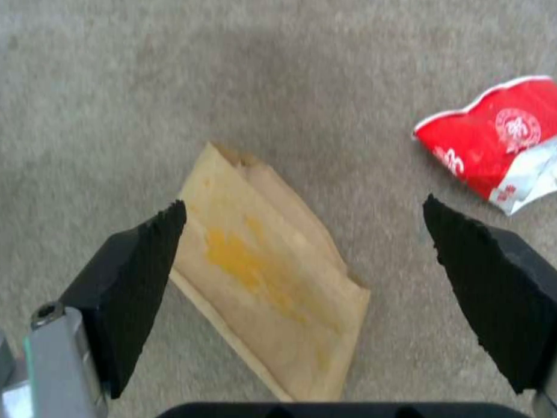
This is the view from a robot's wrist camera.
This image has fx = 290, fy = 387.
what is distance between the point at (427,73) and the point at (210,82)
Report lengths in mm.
253 millimetres
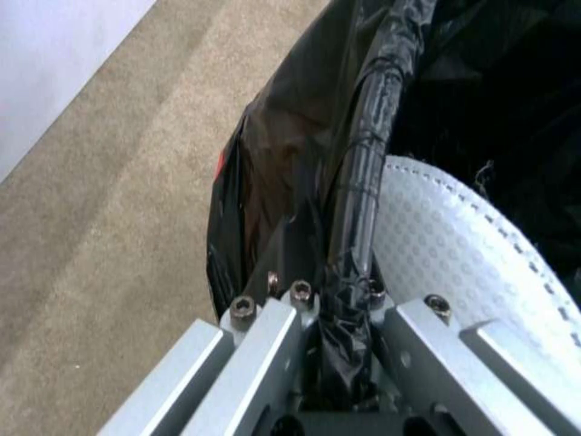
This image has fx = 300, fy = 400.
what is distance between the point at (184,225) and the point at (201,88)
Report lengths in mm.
241 millimetres
